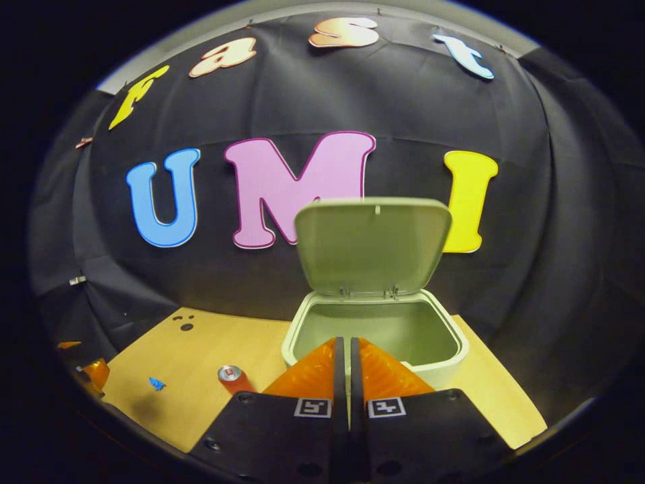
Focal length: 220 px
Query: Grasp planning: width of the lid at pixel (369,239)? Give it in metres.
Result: Around 0.175 m across.
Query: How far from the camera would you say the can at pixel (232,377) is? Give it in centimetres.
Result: 30.5 cm, roughly.
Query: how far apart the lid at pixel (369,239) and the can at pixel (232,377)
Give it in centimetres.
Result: Best guess: 38.4 cm.
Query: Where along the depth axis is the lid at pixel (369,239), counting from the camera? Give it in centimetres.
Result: Roughly 24.1 cm.
